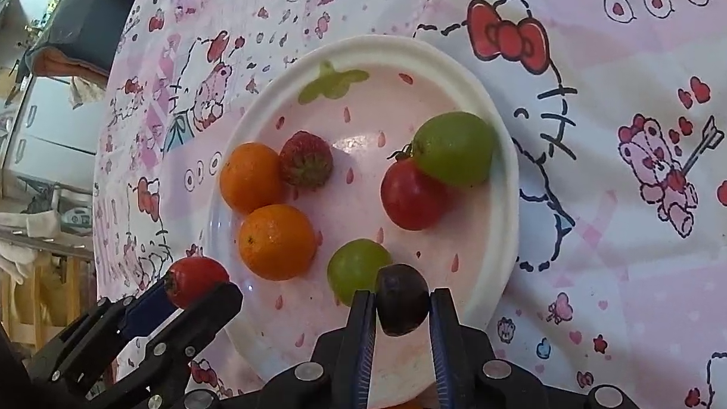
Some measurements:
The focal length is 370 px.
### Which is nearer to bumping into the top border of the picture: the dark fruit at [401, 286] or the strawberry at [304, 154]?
the strawberry

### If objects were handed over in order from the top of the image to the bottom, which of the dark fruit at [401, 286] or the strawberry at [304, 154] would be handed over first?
the strawberry

